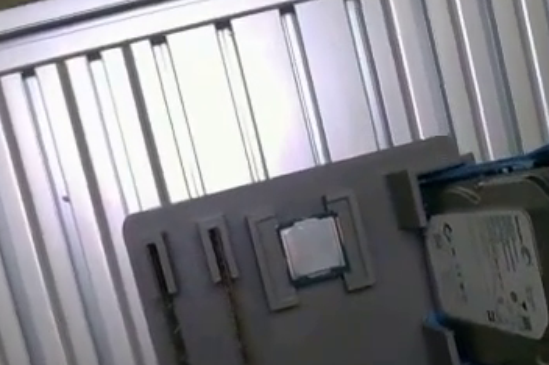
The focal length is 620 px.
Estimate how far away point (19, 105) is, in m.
0.363
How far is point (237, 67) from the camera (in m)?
0.368
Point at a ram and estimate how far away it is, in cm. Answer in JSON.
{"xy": [178, 345], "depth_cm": 36.7}
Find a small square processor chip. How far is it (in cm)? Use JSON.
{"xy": [312, 248], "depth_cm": 35.6}
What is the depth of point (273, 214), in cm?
35.4
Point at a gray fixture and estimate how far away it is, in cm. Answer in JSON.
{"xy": [332, 356], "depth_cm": 37.2}
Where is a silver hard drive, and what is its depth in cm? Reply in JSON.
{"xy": [513, 278], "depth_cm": 27.3}
